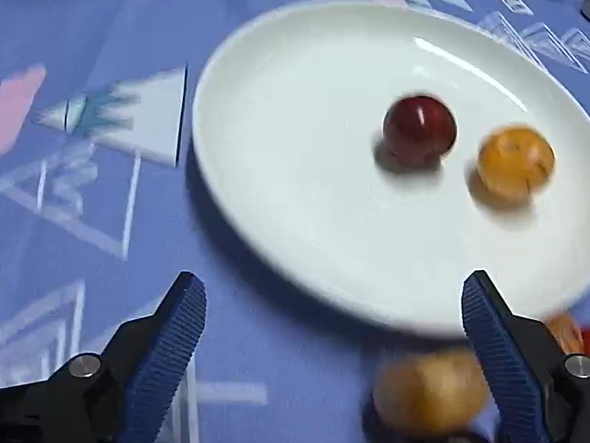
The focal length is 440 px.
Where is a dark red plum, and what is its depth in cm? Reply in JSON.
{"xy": [418, 129], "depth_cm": 22.6}
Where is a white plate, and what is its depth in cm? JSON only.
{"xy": [305, 207], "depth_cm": 22.2}
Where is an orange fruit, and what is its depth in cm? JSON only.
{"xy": [516, 163], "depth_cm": 22.1}
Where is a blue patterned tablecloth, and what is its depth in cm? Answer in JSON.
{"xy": [47, 78], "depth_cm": 26.6}
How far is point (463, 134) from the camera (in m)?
0.283
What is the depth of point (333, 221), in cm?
22.0
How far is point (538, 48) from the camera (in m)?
0.411
